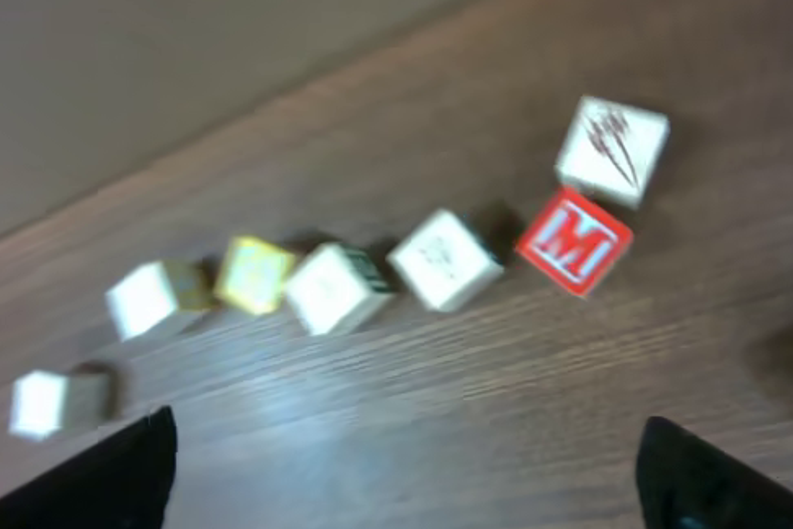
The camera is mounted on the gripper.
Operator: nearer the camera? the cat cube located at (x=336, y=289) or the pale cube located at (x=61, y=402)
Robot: The cat cube
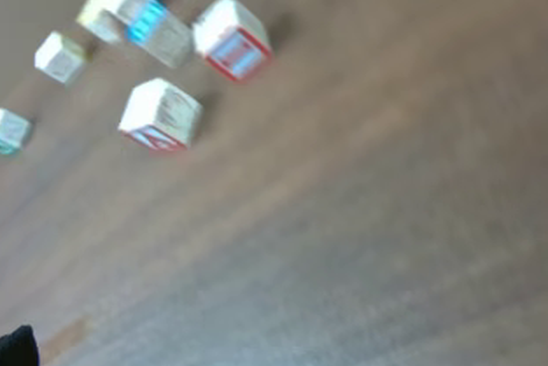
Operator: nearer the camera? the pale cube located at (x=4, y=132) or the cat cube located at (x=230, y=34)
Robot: The cat cube
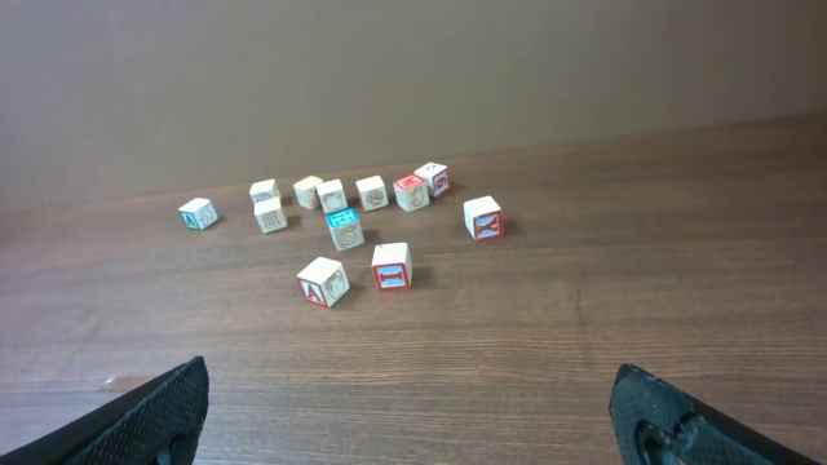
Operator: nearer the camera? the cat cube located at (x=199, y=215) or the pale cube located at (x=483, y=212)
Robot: The pale cube
